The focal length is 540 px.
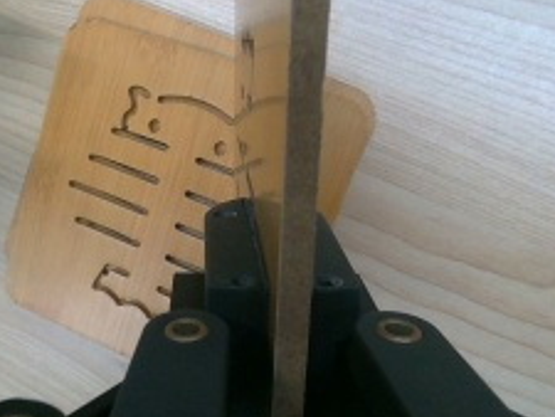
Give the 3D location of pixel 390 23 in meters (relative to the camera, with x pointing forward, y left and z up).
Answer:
(0.214, -0.043, 0.072)

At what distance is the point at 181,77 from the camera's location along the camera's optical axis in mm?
224

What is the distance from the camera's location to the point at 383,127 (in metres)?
0.219

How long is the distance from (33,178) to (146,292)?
78 millimetres

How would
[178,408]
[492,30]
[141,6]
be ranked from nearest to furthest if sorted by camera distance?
[178,408] < [492,30] < [141,6]

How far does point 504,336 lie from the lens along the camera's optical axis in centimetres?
21.8

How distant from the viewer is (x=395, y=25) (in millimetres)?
214

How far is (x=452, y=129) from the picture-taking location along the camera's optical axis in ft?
0.702

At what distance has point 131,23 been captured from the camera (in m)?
0.229

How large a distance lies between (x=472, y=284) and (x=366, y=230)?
0.148 feet

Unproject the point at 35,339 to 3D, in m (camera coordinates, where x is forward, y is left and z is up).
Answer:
(0.261, 0.124, -0.067)

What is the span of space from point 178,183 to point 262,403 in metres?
0.159

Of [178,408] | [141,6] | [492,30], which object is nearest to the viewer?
[178,408]

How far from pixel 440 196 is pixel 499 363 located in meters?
0.069

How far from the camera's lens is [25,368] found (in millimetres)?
264

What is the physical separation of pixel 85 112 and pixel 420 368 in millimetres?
207

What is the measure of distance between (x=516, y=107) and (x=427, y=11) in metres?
0.049

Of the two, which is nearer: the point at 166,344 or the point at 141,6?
the point at 166,344

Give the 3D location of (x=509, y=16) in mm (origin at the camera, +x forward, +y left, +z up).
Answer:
(207, -84, 70)

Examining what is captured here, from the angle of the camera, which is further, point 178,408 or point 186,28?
point 186,28

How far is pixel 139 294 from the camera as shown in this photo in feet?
0.780

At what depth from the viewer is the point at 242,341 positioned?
80mm

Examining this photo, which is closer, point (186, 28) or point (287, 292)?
point (287, 292)
